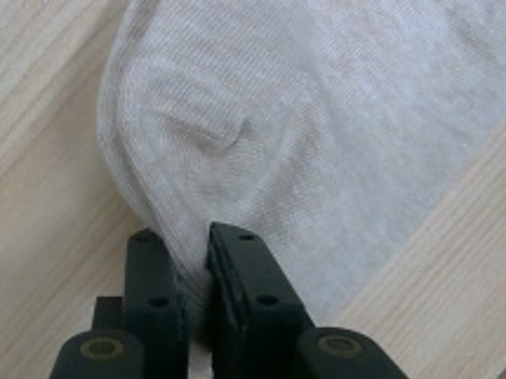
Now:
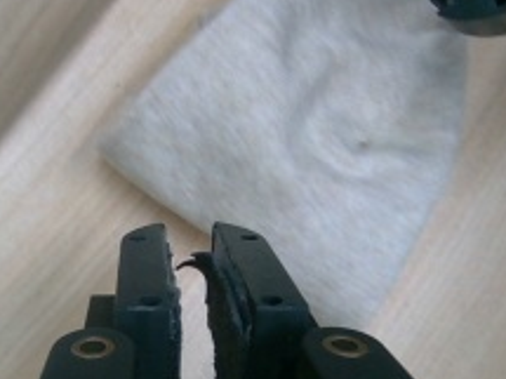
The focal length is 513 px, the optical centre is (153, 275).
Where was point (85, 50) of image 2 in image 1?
out of view
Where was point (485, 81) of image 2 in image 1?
out of view
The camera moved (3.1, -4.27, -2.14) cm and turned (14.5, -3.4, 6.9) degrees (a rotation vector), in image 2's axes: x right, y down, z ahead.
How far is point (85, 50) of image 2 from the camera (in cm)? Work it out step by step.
In image 1: out of view, so can't triangulate
Depth ≈ 14.7 cm
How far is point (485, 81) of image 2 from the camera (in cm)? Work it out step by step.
In image 1: out of view, so can't triangulate
Depth ≈ 16.4 cm
